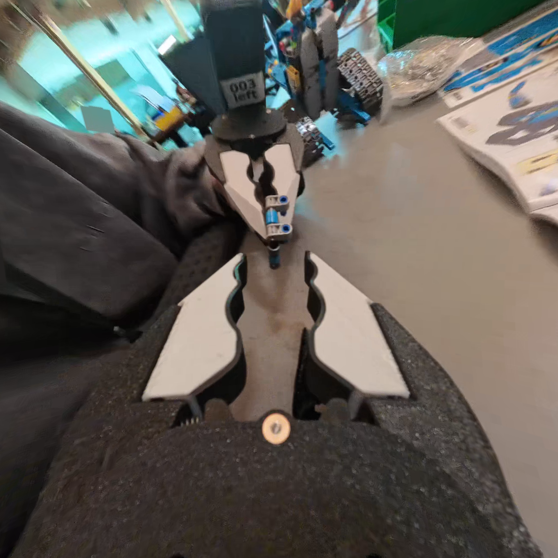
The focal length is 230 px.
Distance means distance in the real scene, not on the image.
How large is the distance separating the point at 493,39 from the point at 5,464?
714mm

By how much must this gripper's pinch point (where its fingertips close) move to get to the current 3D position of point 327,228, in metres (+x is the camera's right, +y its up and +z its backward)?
(0.056, 0.042, -0.113)

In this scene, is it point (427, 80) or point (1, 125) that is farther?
point (427, 80)

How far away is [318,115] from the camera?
0.38 metres

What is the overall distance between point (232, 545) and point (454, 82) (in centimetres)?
47.2

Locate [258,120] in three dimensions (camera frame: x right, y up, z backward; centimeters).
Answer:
(-2.0, 15.3, -22.7)

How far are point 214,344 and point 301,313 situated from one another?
145mm

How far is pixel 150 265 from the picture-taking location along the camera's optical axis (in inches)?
13.62

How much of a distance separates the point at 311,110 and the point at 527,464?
430 mm

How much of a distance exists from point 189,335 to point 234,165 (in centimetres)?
16.9

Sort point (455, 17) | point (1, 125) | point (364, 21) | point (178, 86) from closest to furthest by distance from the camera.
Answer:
point (1, 125) < point (455, 17) < point (364, 21) < point (178, 86)

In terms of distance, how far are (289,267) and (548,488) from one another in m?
0.22

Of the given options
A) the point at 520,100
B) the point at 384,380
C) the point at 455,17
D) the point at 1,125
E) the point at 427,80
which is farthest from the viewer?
the point at 455,17

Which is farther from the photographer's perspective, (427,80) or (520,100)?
(427,80)

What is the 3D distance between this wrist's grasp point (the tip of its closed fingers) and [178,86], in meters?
4.16

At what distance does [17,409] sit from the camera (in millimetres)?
203

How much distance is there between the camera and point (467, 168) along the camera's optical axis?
0.712ft

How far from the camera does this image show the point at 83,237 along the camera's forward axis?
280 millimetres

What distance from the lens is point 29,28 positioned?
3.87 metres

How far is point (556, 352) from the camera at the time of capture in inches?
4.72

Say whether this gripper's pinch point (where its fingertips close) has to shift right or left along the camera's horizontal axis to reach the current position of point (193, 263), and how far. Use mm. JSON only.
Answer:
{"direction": "left", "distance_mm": 122}

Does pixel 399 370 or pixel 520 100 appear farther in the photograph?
pixel 520 100

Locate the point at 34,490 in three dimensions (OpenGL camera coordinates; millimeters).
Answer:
(-206, -179, -198)

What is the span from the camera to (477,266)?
0.16 m

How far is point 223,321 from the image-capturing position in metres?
0.09

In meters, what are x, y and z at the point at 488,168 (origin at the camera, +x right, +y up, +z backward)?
(0.184, 0.097, -0.205)

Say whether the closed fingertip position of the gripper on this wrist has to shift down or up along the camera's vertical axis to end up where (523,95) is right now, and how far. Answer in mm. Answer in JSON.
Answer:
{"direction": "up", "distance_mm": 165}
